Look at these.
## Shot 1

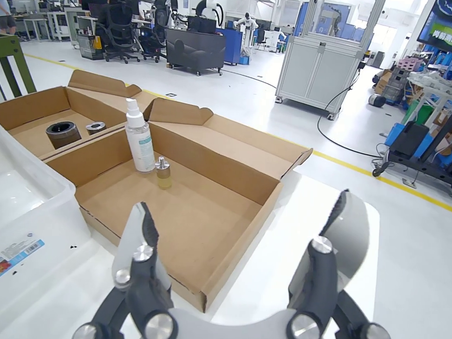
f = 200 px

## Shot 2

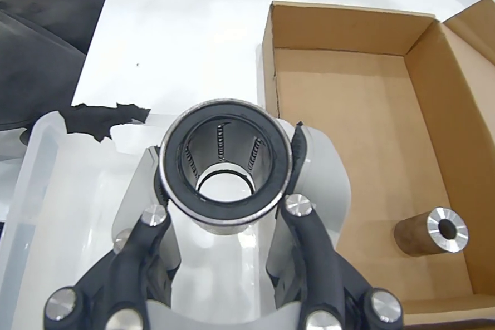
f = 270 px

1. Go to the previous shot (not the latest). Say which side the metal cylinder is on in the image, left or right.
Left.
